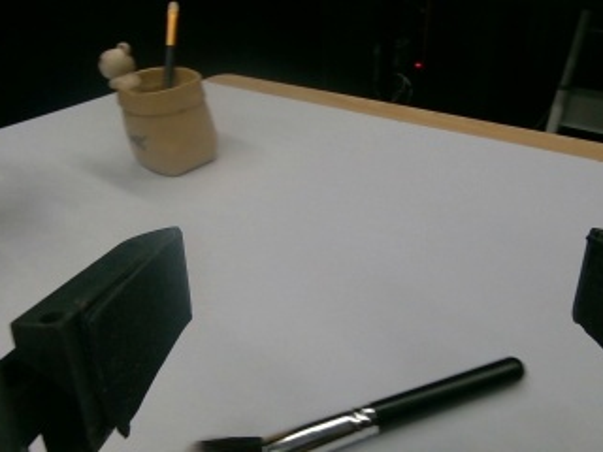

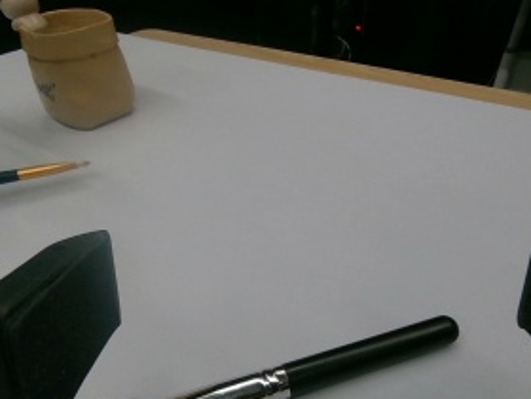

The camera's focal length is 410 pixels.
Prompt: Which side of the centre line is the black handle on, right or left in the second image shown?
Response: right

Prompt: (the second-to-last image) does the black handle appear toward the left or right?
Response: right

